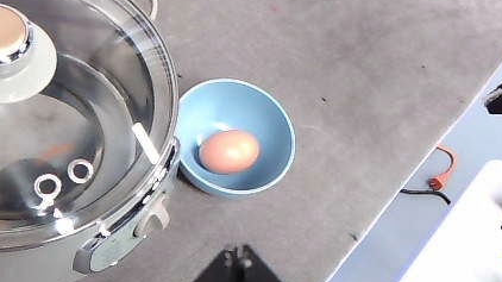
Q1. Is the breadth of the egg smaller than 8 centimeters? Return a boolean.
A1. True

Q2. Is the lid nearer to the camera than the blue bowl, or the other way round? Tell me briefly.
A2. Looks like the lid.

Q3. So how far away from us is the egg in this picture? Tell me briefly.
A3. It's about 49.9 centimeters away.

